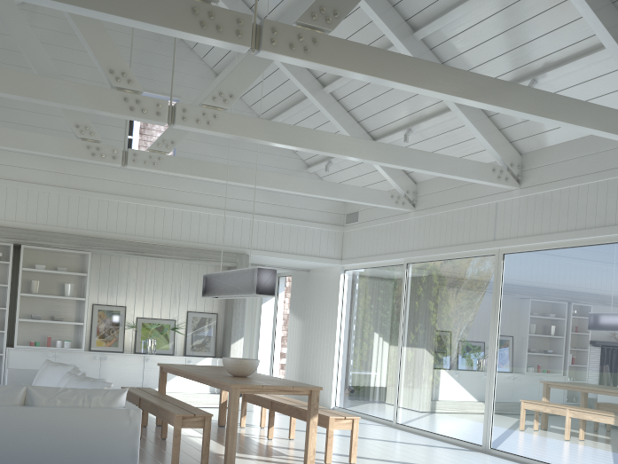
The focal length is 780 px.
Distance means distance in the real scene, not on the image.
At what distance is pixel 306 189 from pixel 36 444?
555cm

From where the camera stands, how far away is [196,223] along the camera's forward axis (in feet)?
40.0

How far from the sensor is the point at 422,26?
8.45 metres

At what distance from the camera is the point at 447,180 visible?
1040cm

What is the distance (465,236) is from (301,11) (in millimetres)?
3500

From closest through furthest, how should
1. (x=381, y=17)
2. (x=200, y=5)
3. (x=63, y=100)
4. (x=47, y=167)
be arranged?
(x=200, y=5) < (x=63, y=100) < (x=381, y=17) < (x=47, y=167)

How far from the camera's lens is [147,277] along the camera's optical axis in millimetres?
12153

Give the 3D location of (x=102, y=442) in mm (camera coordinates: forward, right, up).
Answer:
(5873, -1570, -1593)

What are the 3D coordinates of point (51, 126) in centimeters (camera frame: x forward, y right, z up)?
(1148, -361, 145)

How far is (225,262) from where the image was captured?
40.1 feet

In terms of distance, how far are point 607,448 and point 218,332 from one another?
271 inches

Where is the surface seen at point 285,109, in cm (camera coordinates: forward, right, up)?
(1199, -35, 180)

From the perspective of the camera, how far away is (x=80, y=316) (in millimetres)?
11841

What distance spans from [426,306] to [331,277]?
3159 mm

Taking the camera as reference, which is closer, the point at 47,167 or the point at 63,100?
the point at 63,100

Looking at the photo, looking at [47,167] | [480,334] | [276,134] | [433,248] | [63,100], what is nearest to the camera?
[63,100]

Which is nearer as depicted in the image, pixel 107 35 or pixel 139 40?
pixel 107 35

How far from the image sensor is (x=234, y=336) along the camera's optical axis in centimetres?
1216

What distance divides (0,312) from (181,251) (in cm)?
269

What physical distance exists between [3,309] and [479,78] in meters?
7.80

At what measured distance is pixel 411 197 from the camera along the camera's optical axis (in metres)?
11.1

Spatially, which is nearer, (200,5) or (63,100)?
(200,5)

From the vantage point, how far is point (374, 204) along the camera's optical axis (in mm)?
10831
